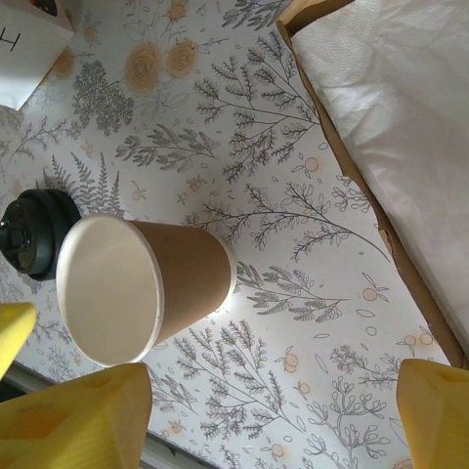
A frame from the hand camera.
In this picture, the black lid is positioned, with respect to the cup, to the left.
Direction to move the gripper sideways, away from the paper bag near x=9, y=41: right.
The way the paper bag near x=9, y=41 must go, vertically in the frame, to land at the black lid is down.
